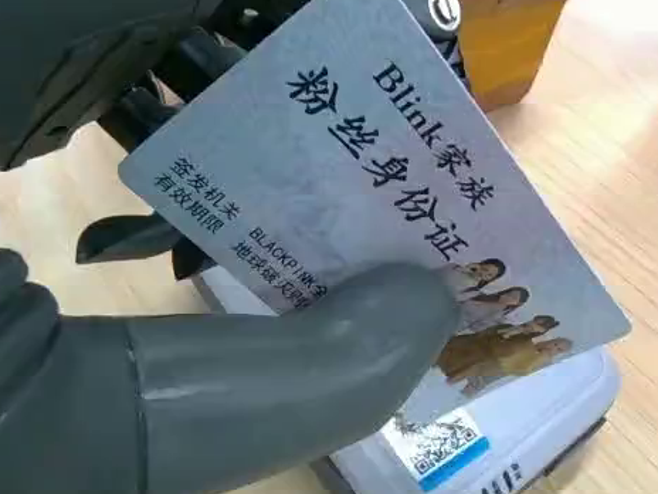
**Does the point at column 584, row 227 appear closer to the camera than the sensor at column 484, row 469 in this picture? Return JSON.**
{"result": false}

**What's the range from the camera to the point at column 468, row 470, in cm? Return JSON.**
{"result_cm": 16.1}

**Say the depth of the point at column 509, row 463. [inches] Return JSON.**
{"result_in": 6.4}

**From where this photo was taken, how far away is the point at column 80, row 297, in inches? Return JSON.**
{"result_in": 8.3}

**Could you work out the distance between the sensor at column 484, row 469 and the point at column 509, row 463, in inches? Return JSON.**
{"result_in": 0.3}

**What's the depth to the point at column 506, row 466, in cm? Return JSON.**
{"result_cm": 16.2}

